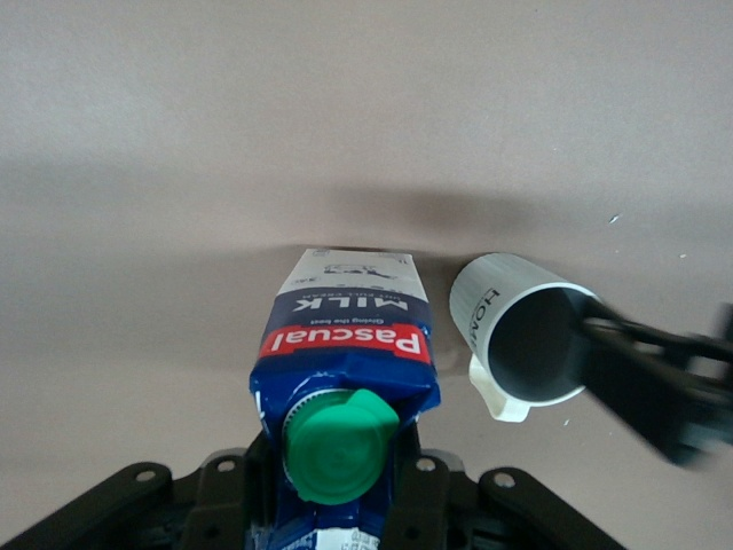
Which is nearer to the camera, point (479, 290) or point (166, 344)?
point (479, 290)

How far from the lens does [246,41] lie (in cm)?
29.6

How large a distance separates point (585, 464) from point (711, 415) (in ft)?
0.934

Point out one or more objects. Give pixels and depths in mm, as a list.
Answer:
- milk [345, 379]: 128 mm

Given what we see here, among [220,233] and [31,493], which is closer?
[220,233]

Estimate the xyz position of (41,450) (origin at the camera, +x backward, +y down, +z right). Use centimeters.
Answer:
(-36.6, 14.2, -27.3)

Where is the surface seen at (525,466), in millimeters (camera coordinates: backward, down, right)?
(-410, 174, 144)

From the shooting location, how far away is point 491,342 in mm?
286

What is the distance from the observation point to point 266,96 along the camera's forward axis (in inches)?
12.06

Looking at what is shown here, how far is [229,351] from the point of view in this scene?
0.355 metres

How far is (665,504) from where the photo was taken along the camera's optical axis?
43.7 centimetres

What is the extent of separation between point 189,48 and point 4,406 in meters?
0.314

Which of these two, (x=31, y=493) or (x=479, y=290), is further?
(x=31, y=493)

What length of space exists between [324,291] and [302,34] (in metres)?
0.208

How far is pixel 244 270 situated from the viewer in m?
0.339

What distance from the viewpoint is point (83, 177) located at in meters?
0.311

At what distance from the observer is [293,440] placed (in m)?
0.122

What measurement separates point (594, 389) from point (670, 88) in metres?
0.250
